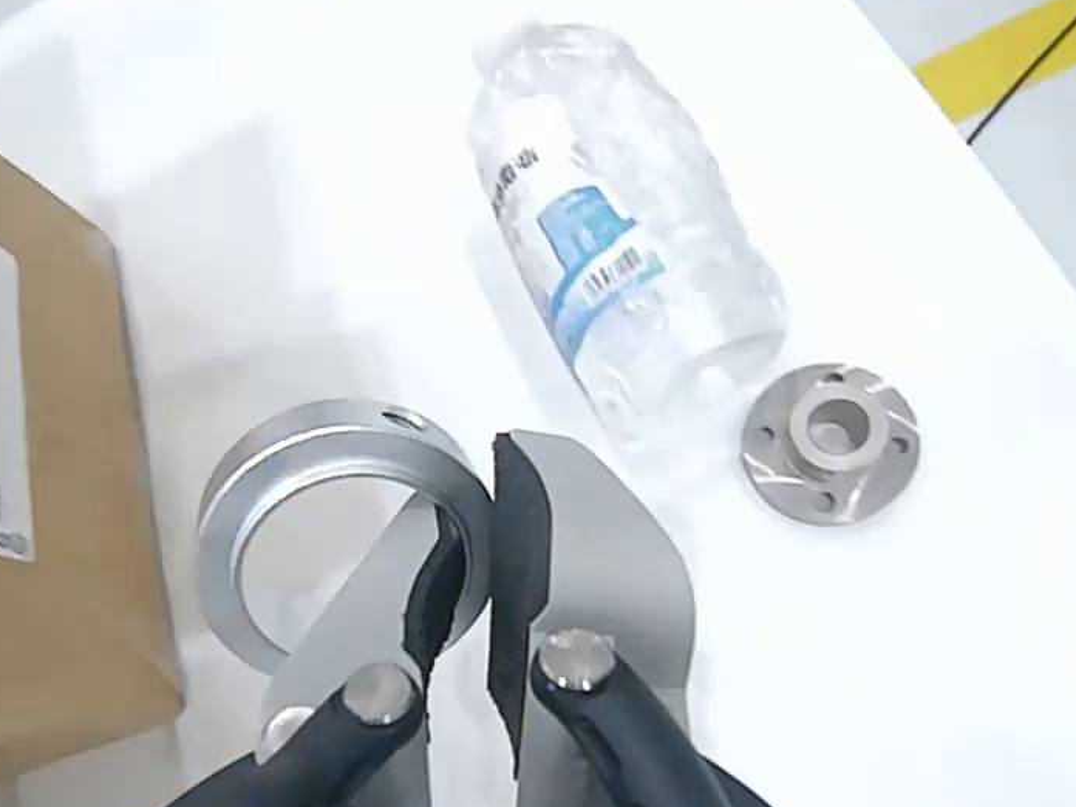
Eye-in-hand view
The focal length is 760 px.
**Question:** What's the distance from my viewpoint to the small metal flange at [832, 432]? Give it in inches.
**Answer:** 9.8 inches

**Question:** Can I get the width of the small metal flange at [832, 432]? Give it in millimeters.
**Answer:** 56 millimeters

